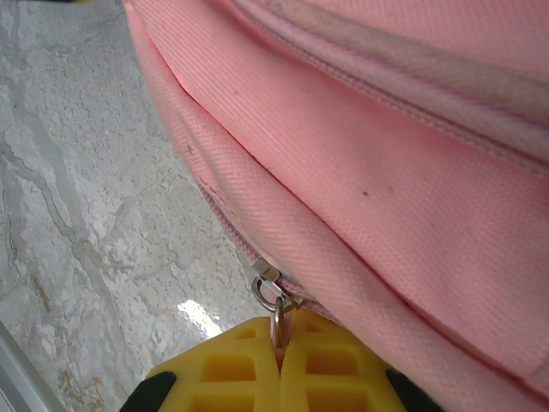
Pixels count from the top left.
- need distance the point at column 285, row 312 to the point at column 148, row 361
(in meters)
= 0.126
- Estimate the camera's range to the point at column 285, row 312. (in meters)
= 0.083
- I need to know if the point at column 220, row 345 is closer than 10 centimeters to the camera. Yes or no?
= yes
